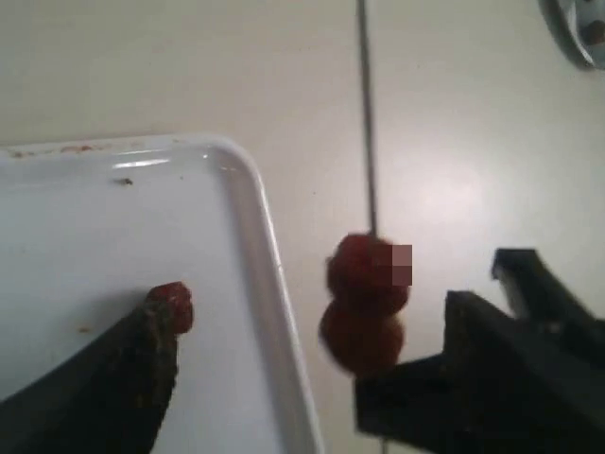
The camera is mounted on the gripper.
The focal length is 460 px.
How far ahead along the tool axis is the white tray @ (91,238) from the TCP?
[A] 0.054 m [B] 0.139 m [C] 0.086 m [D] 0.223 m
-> [C]
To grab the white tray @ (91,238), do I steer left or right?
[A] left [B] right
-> [A]
